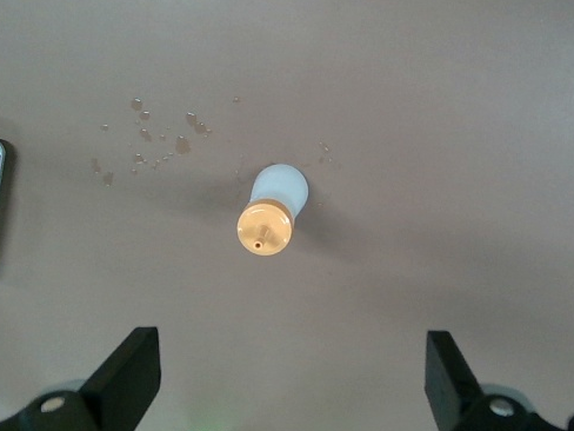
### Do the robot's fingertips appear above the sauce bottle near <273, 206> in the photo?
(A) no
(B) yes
A

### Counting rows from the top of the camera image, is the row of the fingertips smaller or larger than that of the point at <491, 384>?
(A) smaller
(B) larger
A

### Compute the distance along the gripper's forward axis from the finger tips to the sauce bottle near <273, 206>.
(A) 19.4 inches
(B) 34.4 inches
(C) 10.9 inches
C

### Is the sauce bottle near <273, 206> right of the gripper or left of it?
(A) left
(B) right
A

